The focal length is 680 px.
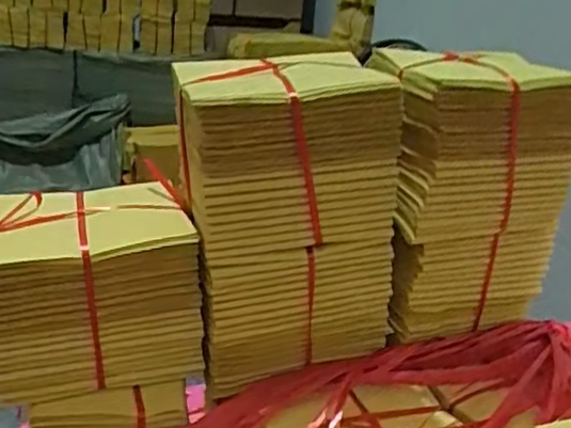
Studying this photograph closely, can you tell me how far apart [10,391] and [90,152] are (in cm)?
186.7

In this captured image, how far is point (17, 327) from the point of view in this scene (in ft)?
1.650

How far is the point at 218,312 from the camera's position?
1.805ft

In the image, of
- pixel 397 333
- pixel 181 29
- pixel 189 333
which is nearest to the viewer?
pixel 189 333

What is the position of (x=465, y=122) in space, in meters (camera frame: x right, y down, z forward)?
(0.143, -0.073, 0.535)

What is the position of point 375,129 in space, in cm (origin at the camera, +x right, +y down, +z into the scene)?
(6.9, -6.5, 51.9)

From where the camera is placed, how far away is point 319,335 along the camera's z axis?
22.76 inches

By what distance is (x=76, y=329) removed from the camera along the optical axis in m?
0.515

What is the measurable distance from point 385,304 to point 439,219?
9.0 cm

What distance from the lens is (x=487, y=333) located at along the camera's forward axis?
636 millimetres

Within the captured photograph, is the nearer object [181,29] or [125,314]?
[125,314]

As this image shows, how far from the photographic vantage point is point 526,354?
24.17 inches

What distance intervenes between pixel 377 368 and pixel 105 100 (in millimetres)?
1847

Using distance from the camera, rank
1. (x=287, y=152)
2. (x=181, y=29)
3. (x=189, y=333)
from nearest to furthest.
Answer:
(x=287, y=152) < (x=189, y=333) < (x=181, y=29)

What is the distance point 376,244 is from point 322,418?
0.480ft

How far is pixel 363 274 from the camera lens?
572 millimetres

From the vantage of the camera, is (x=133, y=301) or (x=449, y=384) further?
(x=449, y=384)

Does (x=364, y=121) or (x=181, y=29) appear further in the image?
(x=181, y=29)

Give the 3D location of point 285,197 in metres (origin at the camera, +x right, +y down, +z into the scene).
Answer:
(0.000, -0.012, 0.518)

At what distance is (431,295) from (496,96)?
0.187 meters

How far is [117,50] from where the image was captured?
8.276 feet

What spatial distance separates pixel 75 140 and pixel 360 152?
6.232ft

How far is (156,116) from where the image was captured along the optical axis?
2.276 metres
